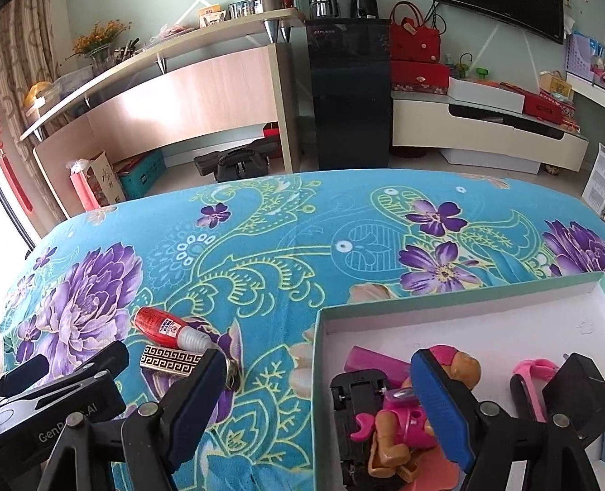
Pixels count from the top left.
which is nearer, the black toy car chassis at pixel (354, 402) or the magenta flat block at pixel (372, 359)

The black toy car chassis is closer.

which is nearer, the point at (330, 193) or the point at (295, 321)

The point at (295, 321) is closer.

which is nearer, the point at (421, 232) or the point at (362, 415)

The point at (362, 415) is closer.

